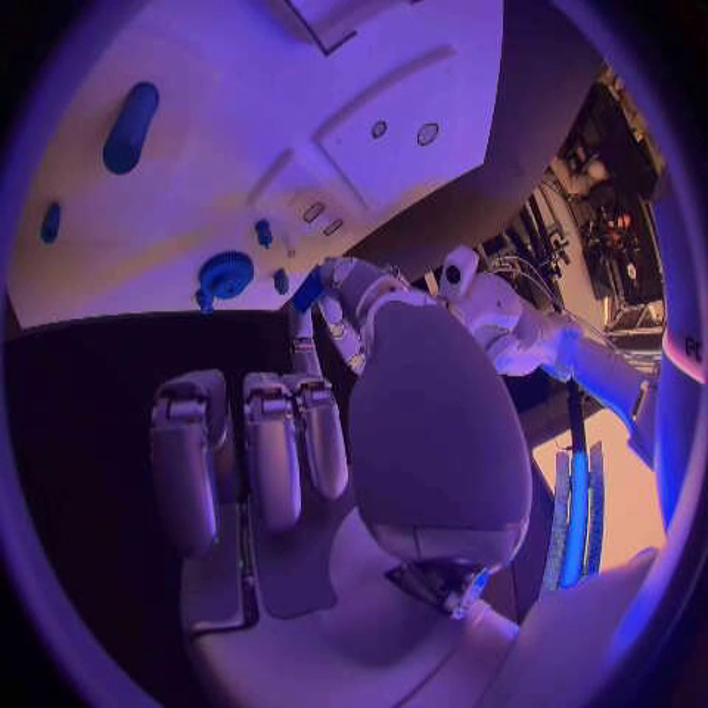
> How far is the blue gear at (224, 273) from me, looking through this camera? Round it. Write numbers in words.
Seventeen centimetres
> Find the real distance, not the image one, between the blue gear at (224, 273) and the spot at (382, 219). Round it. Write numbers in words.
Nineteen centimetres
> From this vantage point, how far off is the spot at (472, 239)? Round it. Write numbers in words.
Forty-four centimetres
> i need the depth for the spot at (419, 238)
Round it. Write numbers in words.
Thirty-three centimetres
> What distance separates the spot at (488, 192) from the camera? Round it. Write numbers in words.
Twenty-five centimetres
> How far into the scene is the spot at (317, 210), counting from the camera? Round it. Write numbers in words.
Seventeen centimetres
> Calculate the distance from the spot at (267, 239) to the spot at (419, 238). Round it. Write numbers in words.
Twenty-eight centimetres
